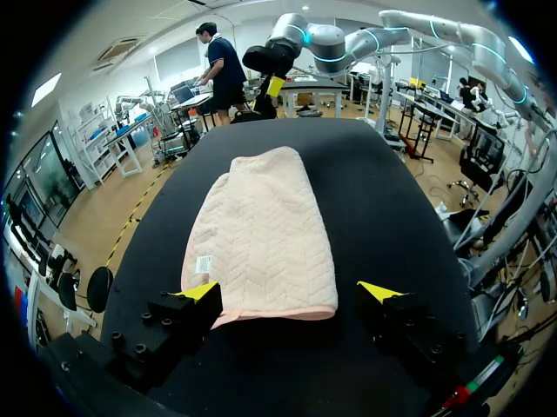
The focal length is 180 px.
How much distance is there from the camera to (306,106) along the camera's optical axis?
223.3cm

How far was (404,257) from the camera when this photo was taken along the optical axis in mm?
245

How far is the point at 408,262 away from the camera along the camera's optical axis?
0.237 meters

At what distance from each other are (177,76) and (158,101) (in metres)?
2.040

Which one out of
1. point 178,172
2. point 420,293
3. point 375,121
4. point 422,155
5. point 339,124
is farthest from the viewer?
point 375,121

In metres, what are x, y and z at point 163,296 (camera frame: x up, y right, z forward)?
(-0.040, -0.059, 0.069)

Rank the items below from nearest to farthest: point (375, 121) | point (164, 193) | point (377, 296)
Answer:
point (377, 296) → point (164, 193) → point (375, 121)

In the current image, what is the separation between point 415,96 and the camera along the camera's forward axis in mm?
1420

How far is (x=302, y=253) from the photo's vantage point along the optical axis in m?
0.229

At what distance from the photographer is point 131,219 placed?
4.540 ft

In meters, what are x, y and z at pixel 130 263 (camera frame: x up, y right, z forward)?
(-0.096, -0.307, 0.260)

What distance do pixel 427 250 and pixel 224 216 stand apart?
0.365m

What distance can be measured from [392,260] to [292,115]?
1798mm

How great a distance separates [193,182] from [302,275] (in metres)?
0.362

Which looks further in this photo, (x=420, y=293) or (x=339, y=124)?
(x=339, y=124)

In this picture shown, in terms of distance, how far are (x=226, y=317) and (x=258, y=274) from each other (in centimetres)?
6.8

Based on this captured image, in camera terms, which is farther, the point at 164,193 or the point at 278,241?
the point at 164,193

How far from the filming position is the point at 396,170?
1.318 feet

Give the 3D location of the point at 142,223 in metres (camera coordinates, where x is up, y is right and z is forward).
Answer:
(-0.020, -0.334, 0.334)

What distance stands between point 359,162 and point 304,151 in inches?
5.94

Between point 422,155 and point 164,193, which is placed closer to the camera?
point 164,193

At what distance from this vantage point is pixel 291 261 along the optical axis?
0.729ft

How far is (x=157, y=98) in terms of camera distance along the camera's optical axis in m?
1.851
